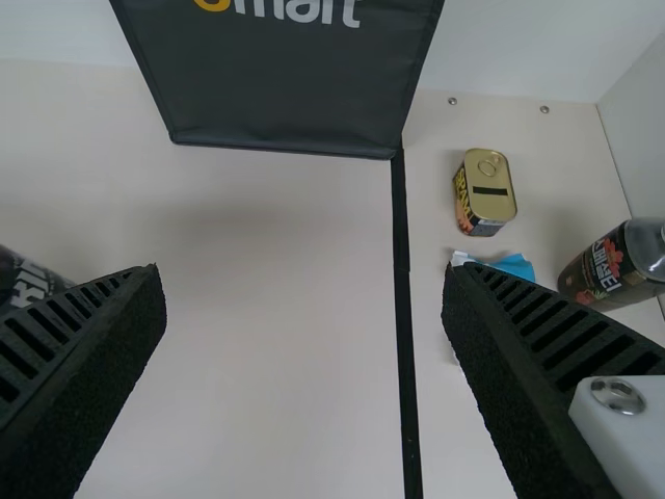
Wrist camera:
Input: What's the depth to pixel (x=616, y=99)?
Output: 56.3 cm
Input: Does the camera see pixel (x=9, y=210) from a shorter distance than pixel (x=562, y=126)? Answer yes or no.
Output: Yes
Input: Please tell me the depth of pixel (x=163, y=238) as seen from the camera.
Output: 46.7 cm
Input: Distance of pixel (x=178, y=460) relative to pixel (x=635, y=310)?
Output: 52.2 cm
Input: Checking: how far is pixel (x=635, y=310) from my camera right now?
Output: 47.3 cm
Input: How far is pixel (x=616, y=99) located from pixel (x=629, y=198)?
Output: 14.4 cm
